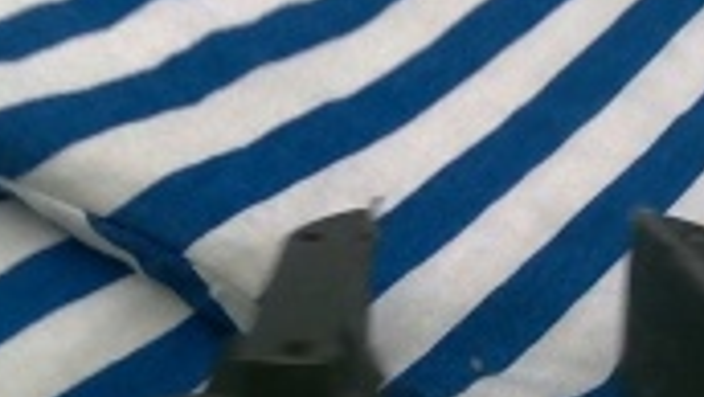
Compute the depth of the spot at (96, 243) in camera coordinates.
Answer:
~12.1 cm.
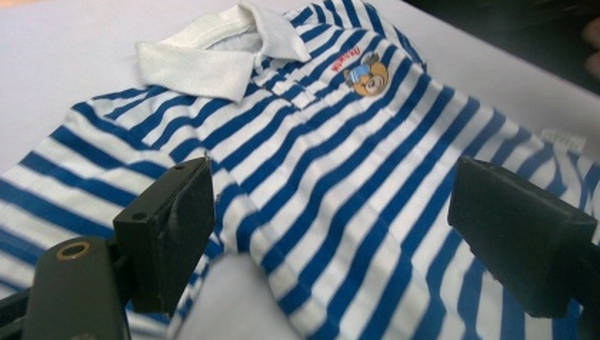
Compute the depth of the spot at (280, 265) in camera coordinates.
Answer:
~15.2 cm.
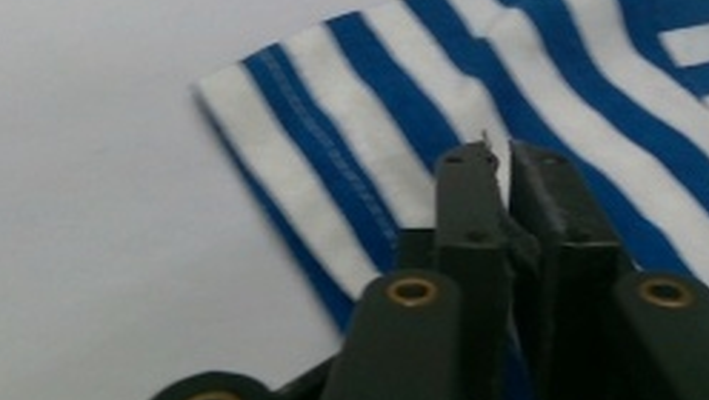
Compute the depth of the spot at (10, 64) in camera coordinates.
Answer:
~13.1 cm.
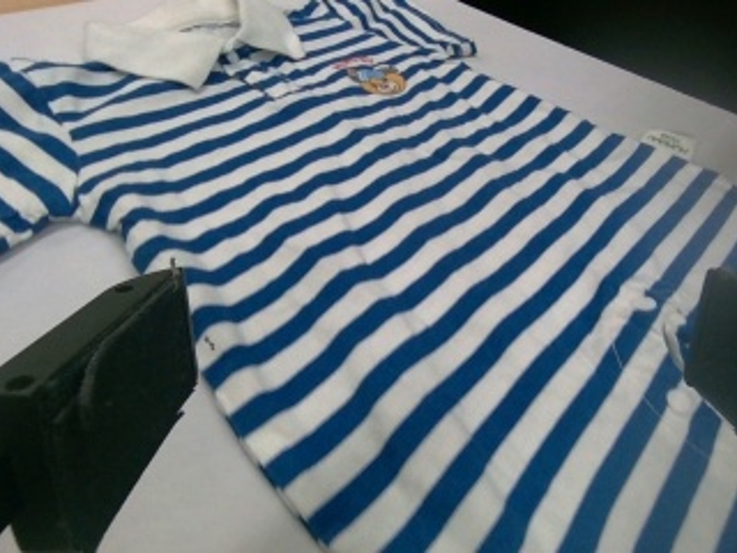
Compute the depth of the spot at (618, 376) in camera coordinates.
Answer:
~18.4 cm.
